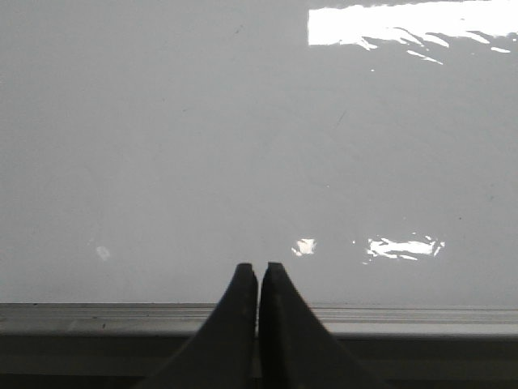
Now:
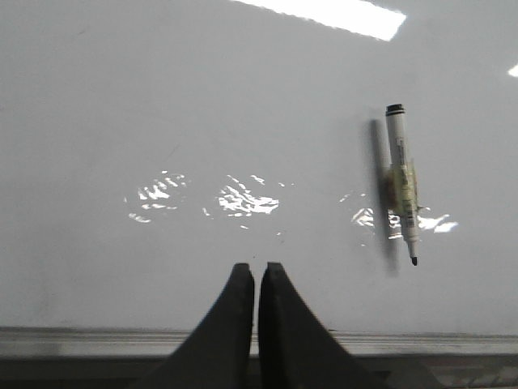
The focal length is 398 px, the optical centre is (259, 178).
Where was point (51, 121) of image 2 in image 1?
[224, 113]
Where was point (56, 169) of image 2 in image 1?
[235, 155]
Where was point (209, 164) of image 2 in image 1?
[381, 124]
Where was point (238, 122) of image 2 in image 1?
[403, 75]
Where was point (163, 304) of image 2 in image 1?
[363, 279]
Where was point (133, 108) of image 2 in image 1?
[294, 85]
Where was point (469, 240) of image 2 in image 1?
out of view
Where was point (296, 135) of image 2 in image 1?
[476, 75]
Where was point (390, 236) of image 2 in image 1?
out of view
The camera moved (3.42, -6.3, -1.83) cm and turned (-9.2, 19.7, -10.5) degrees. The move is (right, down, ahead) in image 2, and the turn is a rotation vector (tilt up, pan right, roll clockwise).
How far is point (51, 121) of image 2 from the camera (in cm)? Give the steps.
In image 1: (224, 113)
Lens distortion: small
Corrected for the turn = (224, 113) rotated by (9.2, -19.7, 10.5) degrees = (93, 15)
Parallax in y = 15 − 121 = -106 px
Pixels from centre = 15 − 178 = -163 px
Depth = (focal length × move down − pixels from centre × move ahead) / parallax = (398 × (-6.3) − (-163) × (-1.83)) / (-106) = (-2507.4 − 298.29) / (-106) = -2805.69 / (-106) = 26.5 cm
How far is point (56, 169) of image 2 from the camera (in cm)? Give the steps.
In image 1: (235, 155)
Lens distortion: small
Corrected for the turn = (235, 155) rotated by (9.2, -19.7, 10.5) degrees = (99, 67)
Parallax in y = 67 − 169 = -102 px
Pixels from centre = 67 − 178 = -111 px
Depth = (focal length × move down − pixels from centre × move ahead) / parallax = (398 × (-6.3) − (-111) × (-1.83)) / (-102) = (-2507.4 − 203.13) / (-102) = -2710.53 / (-102) = 26.6 cm
